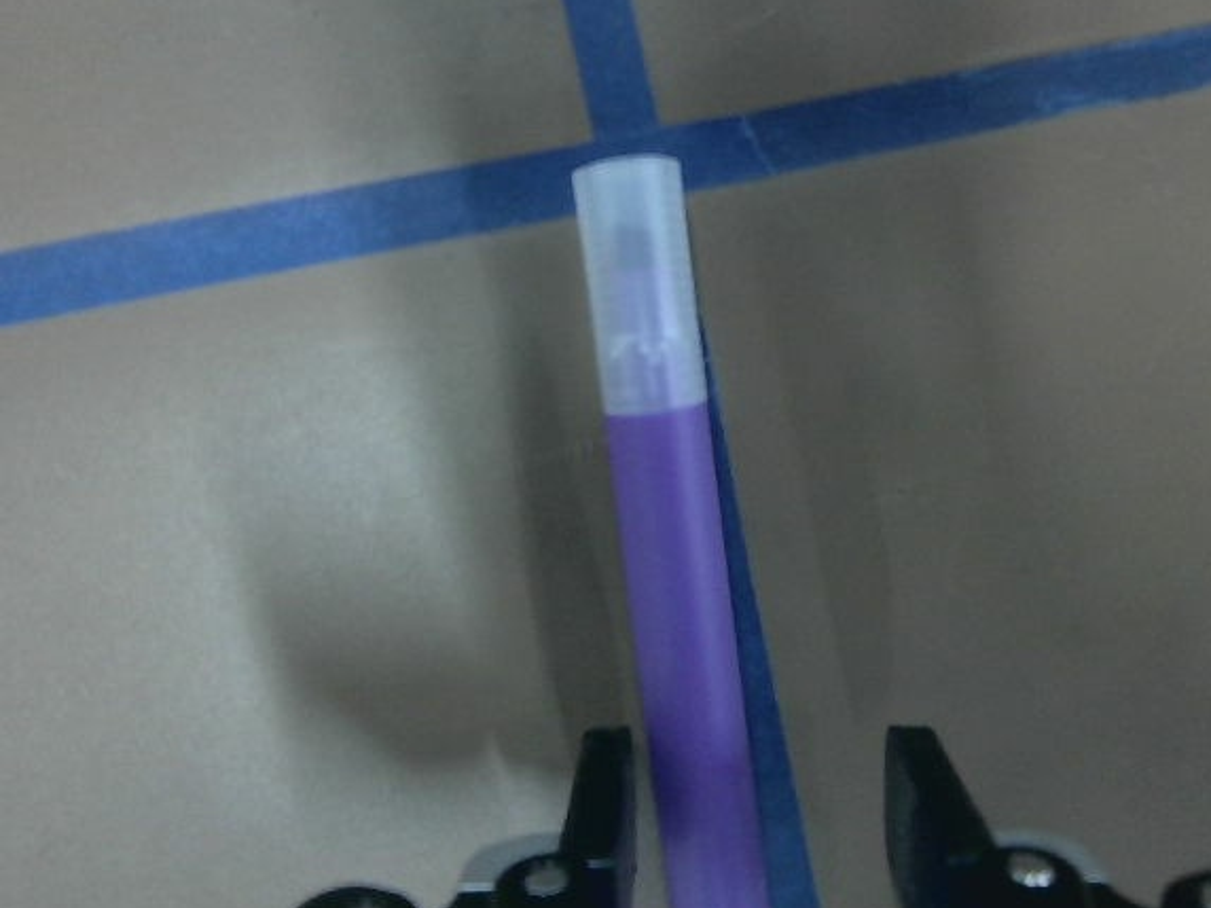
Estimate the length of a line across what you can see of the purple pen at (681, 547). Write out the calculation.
Physical size ≈ 1.5 cm
Edge pixels: (622, 555), (723, 543)
Size in the image = sqrt((723 - 622)^2 + (555 - 543)^2) = 102 px
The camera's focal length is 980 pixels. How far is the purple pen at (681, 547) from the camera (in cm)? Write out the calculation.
Depth = focal length * physical size / size in the image = 980 * 1.5 / 102 = 14.4 cm
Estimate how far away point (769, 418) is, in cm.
15.8
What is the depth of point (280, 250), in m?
0.145
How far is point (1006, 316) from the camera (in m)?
0.162
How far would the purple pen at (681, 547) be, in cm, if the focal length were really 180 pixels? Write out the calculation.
Depth = focal length * physical size / size in the image = 180 * 1.5 / 102 = 2.6 cm
